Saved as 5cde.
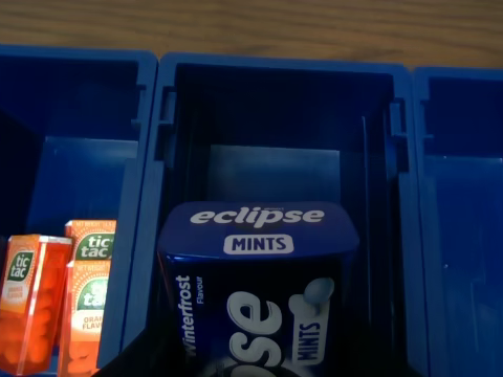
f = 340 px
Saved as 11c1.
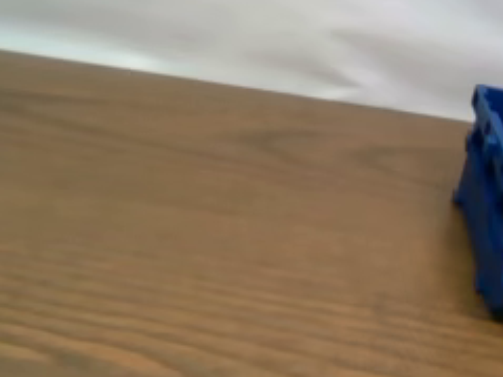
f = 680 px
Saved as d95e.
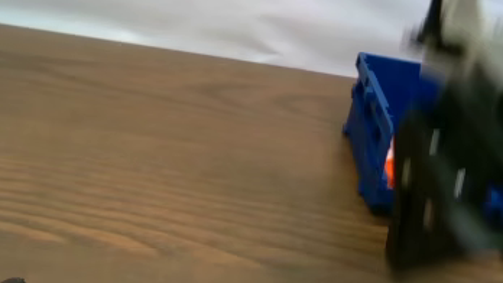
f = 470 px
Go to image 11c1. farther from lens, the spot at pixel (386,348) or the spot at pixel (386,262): the spot at pixel (386,262)
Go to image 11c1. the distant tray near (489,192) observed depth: 0.401 m
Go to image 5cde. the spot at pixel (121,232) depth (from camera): 0.120 m
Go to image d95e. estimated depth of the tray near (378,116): 0.387 m
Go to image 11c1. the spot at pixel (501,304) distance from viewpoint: 0.364 m
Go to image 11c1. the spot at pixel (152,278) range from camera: 0.381 m
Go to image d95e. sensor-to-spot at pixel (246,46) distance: 0.602 m
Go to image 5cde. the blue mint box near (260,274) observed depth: 0.062 m
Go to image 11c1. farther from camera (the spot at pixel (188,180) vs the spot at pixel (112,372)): the spot at pixel (188,180)
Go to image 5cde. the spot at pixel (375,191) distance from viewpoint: 0.147 m
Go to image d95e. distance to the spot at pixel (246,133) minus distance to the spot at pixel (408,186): 0.253 m
